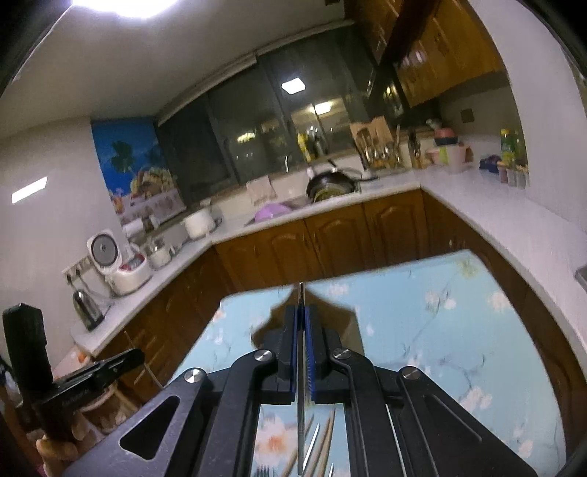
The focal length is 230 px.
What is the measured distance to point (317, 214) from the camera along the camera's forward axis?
1.292m

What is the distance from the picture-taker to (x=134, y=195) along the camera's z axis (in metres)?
1.588

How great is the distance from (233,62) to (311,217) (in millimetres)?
1682

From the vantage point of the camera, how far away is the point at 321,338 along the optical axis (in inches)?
3.41

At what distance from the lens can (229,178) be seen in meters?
2.052

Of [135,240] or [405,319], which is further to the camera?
[135,240]

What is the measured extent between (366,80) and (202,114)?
1.575 m

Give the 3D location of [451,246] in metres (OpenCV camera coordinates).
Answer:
(0.648, -0.023, 0.797)

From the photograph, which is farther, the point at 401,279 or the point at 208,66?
the point at 208,66

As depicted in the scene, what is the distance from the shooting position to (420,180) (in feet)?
3.588

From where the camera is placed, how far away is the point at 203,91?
1654mm

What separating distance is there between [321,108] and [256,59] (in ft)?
2.592

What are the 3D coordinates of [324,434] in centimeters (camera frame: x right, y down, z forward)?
(3.8, 26.7, 24.9)

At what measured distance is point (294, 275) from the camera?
4.984 ft

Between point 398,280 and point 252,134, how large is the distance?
1861 millimetres

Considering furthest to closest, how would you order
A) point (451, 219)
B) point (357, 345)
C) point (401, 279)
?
point (451, 219) > point (401, 279) > point (357, 345)

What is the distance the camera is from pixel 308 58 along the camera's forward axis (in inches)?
55.75

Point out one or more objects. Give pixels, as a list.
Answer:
- white counter [513, 220]
- slim metal utensil [301, 294]
